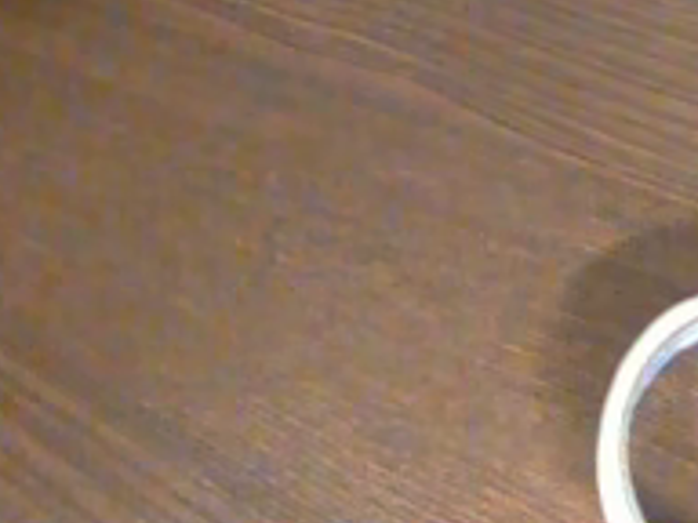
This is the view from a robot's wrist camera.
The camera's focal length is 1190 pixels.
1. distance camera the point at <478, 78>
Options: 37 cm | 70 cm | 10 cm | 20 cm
37 cm
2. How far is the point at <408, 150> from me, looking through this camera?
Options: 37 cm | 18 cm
37 cm
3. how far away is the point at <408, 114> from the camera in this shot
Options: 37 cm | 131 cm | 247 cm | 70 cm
37 cm
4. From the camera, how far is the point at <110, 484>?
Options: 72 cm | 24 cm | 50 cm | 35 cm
35 cm
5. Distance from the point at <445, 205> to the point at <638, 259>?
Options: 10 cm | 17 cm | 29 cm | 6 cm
6 cm
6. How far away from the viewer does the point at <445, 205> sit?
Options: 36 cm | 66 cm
36 cm
